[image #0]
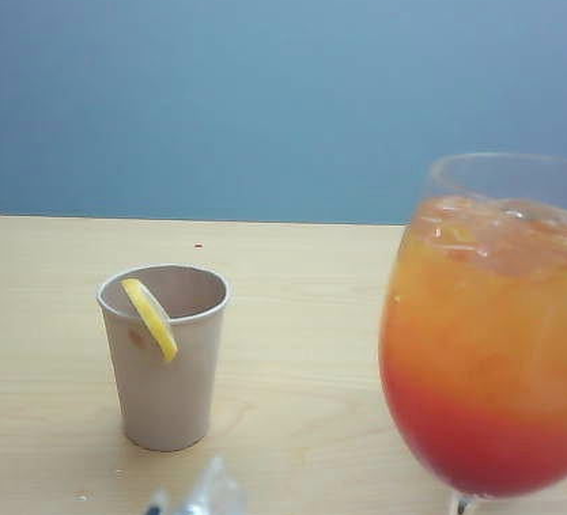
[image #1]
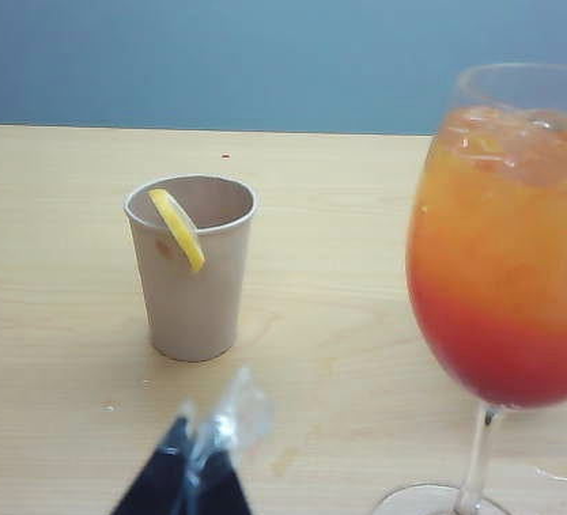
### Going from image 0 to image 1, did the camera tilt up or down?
Down

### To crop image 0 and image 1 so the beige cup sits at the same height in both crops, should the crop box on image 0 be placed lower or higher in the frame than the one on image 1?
Lower

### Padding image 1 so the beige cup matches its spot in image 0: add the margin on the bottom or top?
Top

